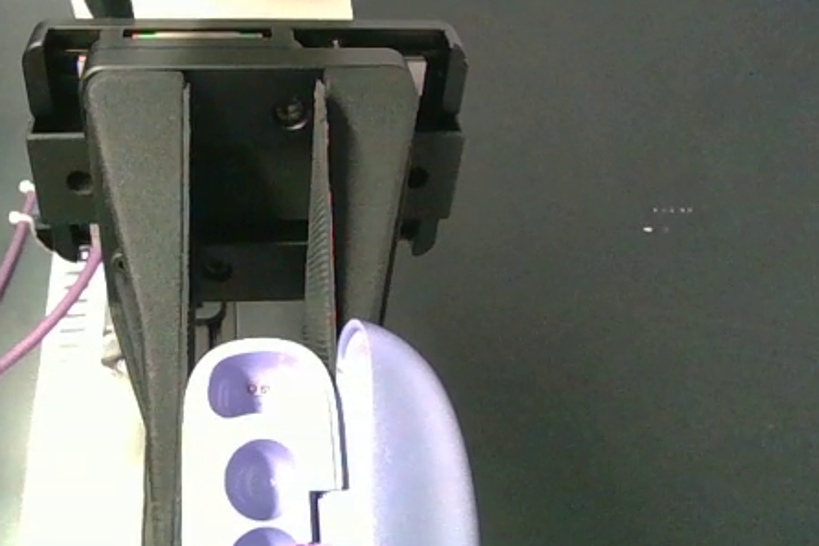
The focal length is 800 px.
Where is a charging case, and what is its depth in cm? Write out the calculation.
Position in the image: (325, 464)
Edge pixels: (182, 475), (469, 475)
Size in the image = 469 - 182 = 287 px
Real size ~ 4.8 cm
Distance from the camera = focal length * real size / size in the image = 800 * 4.8 / 287 = 13.4 cm
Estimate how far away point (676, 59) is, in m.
0.700
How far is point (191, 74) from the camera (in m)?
0.162
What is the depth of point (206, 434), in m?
0.135
